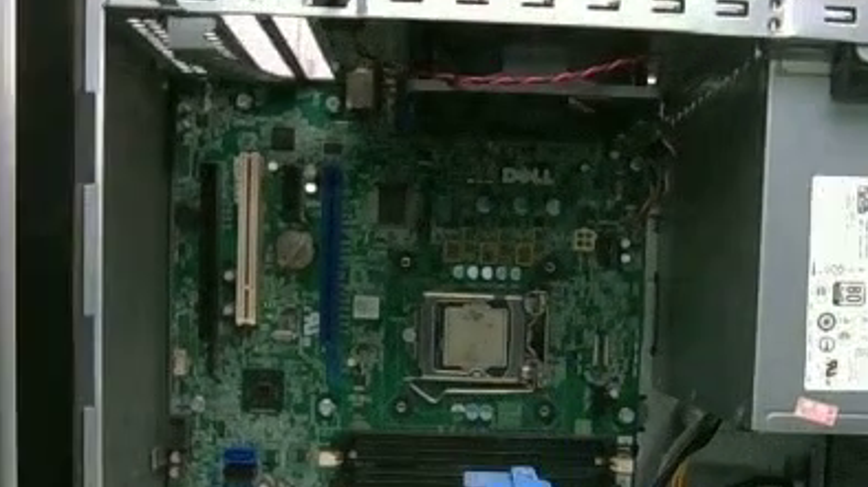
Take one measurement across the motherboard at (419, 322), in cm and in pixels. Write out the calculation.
Real size ≈ 24.1 cm
Opposite edges: (172, 314), (641, 330)
Size in pixels = √((641 - 172)² + (330 - 314)²) = 469 px
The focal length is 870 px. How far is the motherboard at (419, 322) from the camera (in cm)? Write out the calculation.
Depth = focal length · real size / size in pixels = 870 · 24.1 / 469 = 44.7 cm
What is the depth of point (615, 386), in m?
0.45
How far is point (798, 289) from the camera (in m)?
0.31
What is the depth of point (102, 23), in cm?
29.1
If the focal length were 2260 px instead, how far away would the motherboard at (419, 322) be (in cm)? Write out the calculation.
Depth = focal length · real size / size in pixels = 2260 · 24.1 / 469 = 116.1 cm
